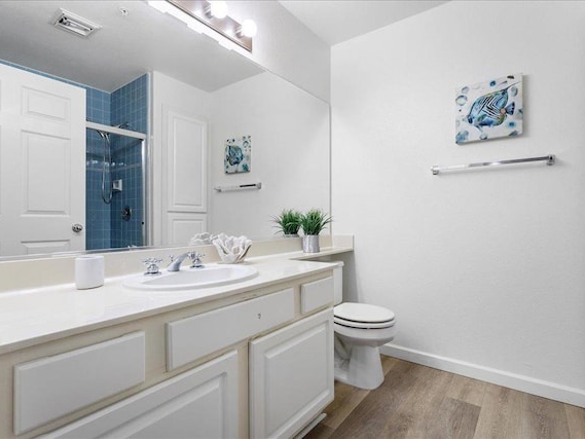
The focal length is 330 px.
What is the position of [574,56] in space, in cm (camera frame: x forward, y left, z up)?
(167, -144, 84)

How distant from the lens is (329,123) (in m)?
2.55

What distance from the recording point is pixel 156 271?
133 centimetres

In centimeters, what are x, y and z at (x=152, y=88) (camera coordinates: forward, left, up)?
(149, 61, 58)

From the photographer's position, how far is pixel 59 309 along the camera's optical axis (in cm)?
88

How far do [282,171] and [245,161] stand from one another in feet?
1.12

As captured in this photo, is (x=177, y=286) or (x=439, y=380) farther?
(x=439, y=380)

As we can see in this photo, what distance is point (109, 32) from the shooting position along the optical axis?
1.35 metres

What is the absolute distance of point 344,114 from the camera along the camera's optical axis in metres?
2.48

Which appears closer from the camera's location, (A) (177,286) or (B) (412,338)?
(A) (177,286)

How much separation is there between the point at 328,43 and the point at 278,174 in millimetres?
1144

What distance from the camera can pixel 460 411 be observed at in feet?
5.36

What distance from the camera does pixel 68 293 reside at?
42.0 inches

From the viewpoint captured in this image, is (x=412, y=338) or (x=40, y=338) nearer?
(x=40, y=338)

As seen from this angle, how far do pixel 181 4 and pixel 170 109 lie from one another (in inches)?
19.2

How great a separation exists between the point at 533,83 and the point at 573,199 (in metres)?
0.66

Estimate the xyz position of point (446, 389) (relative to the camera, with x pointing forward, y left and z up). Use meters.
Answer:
(1.84, -0.86, -0.95)

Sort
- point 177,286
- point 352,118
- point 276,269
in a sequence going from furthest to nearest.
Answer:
point 352,118 → point 276,269 → point 177,286

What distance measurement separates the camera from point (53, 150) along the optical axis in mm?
1191

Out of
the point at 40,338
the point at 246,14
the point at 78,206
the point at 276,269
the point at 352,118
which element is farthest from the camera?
the point at 352,118

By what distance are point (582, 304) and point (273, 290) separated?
1598 mm

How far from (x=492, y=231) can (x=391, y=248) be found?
618 mm

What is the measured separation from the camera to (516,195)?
5.99ft
